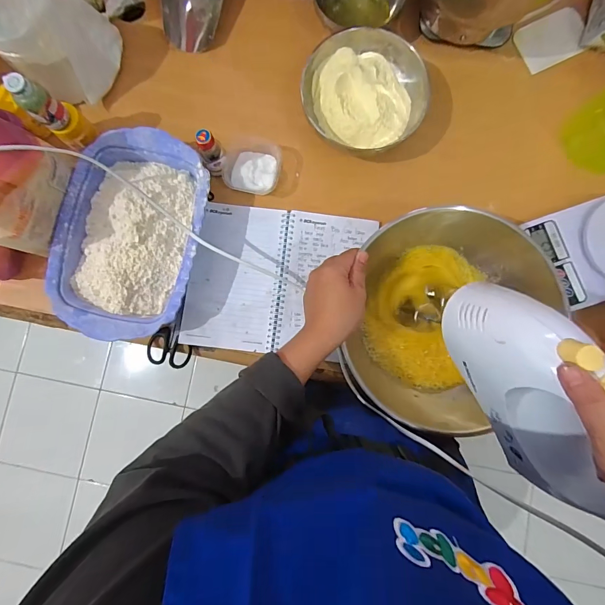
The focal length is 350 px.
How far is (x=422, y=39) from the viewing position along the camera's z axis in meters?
0.530

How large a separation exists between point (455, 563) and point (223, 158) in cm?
48.2

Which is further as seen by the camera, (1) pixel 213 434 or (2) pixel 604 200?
(2) pixel 604 200

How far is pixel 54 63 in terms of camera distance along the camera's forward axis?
0.446m

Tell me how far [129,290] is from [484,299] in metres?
0.411

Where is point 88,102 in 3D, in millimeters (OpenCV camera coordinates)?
(-316, -296, 499)

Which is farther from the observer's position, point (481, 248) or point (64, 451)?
point (64, 451)

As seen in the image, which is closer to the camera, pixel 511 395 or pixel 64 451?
pixel 511 395

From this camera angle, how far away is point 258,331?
506 mm

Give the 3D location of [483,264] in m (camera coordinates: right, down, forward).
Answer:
(0.248, -0.053, 0.492)

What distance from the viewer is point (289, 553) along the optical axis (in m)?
0.189

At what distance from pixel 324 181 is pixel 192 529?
476 millimetres

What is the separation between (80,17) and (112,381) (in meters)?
1.120

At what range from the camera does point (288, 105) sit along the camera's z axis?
0.537m

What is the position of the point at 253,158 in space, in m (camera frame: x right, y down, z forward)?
(-0.073, -0.213, 0.510)

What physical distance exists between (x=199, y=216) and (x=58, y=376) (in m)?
1.192

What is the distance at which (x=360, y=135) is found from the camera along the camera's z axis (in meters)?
0.498

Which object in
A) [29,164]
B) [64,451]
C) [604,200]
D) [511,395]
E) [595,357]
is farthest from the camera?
[64,451]

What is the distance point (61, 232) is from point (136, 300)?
12.6 cm

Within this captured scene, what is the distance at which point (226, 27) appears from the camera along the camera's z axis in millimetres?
519

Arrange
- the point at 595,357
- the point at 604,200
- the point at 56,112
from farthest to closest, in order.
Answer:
the point at 604,200 → the point at 56,112 → the point at 595,357

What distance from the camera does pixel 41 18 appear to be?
399 mm

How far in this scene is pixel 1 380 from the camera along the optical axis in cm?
123.3
